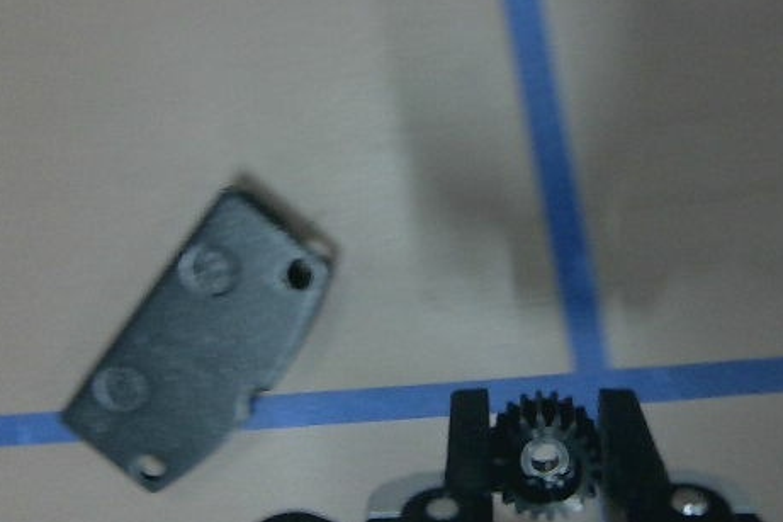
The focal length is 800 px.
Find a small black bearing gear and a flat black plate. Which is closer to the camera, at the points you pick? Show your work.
Small black bearing gear: pixel (532, 461), depth ≈ 15.1 cm
Flat black plate: pixel (197, 334), depth ≈ 21.8 cm
Compare the depths: 15.1 < 21.8
Closer to the camera: small black bearing gear
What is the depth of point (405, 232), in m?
0.218
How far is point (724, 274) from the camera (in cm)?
21.1
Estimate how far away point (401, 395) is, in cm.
22.7
